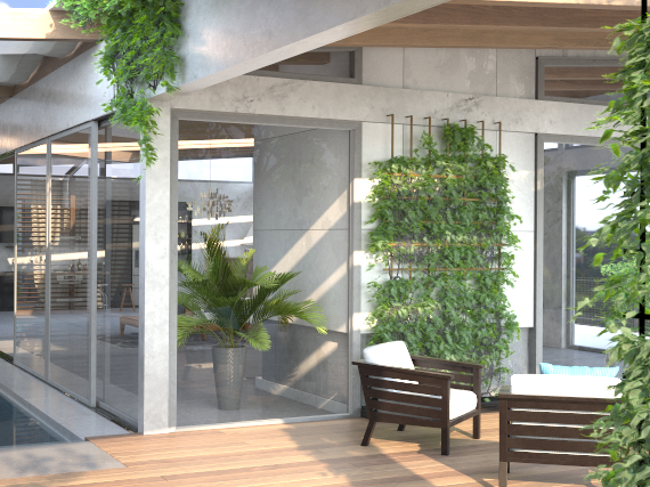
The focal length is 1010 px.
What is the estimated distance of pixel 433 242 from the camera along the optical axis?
9.31 metres

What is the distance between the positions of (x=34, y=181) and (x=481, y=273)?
543cm

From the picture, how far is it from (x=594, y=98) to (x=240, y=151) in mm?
4008

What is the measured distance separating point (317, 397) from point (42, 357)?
3.94 m

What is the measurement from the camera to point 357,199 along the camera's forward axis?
9065mm

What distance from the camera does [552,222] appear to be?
1019 centimetres

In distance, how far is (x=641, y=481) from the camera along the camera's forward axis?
3.51 metres

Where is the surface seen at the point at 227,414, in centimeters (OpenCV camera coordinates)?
(-83, 144, 852)

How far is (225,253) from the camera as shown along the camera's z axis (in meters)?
8.50

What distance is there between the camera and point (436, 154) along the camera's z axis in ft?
30.4

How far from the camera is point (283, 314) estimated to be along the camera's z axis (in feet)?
28.8

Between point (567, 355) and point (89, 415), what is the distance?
4741mm

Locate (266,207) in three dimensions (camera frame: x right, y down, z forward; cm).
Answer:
(-51, -31, 868)

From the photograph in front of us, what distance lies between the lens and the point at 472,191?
9514 mm

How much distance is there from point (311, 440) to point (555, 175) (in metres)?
3.97

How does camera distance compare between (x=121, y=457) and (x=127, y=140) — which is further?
(x=127, y=140)

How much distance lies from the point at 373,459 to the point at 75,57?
5281 mm

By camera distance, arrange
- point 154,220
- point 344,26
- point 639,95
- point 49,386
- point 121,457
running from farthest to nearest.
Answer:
point 49,386 > point 154,220 > point 121,457 > point 344,26 > point 639,95

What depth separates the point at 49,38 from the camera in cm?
901

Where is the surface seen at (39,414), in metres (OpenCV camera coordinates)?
(-2.68, 1.61, 9.39)

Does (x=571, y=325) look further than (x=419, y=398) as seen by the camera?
Yes

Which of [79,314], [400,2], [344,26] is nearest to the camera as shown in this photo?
[400,2]

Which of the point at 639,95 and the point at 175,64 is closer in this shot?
the point at 639,95
